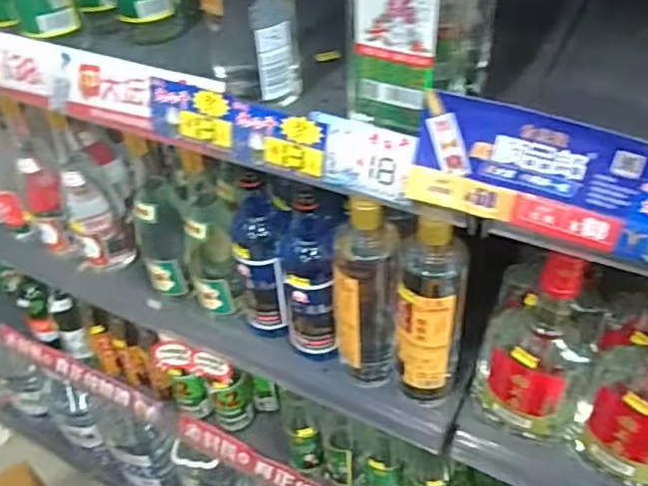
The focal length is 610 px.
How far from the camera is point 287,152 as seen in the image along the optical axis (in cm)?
49.3

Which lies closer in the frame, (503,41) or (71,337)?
(503,41)

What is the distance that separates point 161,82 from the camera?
528 mm

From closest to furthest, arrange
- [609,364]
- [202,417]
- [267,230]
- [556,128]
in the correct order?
[556,128], [609,364], [267,230], [202,417]

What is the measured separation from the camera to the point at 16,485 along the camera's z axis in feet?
4.03

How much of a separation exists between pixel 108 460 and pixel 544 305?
3.661 feet

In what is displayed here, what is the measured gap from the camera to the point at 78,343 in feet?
3.64

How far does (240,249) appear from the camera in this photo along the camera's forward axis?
673 mm

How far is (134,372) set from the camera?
1.08 m

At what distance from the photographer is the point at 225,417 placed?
40.19 inches

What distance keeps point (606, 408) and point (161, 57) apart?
0.56 metres

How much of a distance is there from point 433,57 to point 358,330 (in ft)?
1.04

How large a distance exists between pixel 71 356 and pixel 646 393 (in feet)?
3.16

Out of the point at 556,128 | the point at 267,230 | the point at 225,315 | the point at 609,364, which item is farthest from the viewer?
the point at 225,315

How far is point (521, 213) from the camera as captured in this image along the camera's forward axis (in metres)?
0.42

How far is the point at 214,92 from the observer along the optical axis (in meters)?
0.51

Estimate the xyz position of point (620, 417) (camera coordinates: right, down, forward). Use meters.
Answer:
(0.265, 0.156, 0.552)

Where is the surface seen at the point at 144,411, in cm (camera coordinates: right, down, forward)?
(-32.2, 30.3, 109.6)

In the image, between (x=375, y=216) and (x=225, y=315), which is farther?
(x=225, y=315)

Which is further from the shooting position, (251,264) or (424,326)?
(251,264)

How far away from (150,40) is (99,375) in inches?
28.67

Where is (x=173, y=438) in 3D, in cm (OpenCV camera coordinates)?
(-27.9, 36.3, 113.0)

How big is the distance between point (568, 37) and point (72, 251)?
0.70 metres
